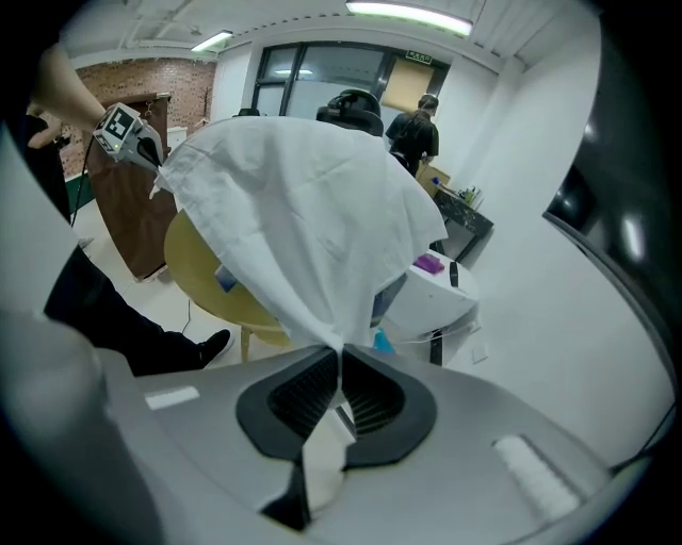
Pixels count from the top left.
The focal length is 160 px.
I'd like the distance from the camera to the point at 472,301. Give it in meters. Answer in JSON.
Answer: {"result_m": 0.724}
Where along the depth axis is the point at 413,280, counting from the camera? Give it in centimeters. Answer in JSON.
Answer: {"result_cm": 83.2}
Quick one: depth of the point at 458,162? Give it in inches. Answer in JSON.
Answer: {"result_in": 62.0}
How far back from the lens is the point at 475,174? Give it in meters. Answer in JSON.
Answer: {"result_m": 1.415}
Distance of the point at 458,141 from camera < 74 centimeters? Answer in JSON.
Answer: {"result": false}
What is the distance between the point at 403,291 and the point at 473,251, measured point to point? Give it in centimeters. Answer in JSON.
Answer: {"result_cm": 72.3}
